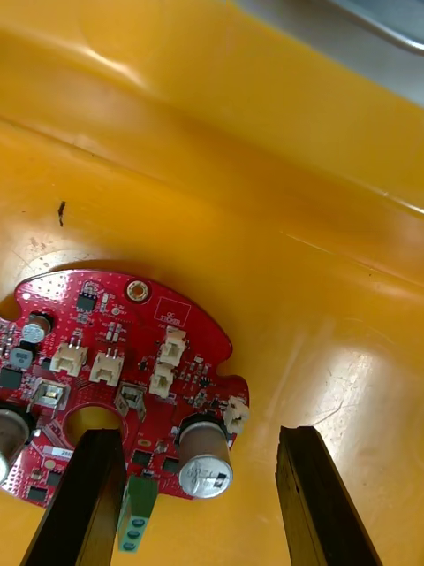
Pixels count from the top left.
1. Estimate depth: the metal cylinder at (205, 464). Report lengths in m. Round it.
0.10 meters
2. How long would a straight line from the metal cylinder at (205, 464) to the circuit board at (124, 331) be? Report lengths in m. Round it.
0.04 meters
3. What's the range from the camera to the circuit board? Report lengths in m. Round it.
0.10 meters
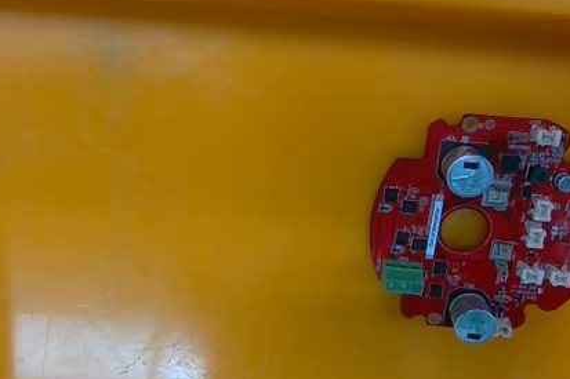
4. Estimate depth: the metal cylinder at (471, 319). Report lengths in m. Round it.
0.22 meters
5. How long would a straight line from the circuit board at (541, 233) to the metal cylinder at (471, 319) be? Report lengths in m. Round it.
0.04 meters
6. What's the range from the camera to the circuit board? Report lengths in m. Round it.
0.21 meters
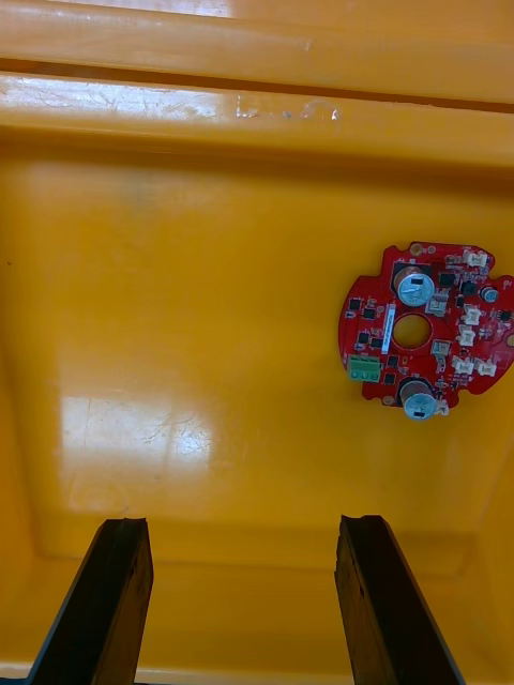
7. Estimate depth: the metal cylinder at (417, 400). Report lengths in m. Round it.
0.21 meters
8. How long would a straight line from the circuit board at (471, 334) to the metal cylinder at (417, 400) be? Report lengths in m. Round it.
0.04 meters
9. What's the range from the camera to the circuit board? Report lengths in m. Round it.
0.21 meters
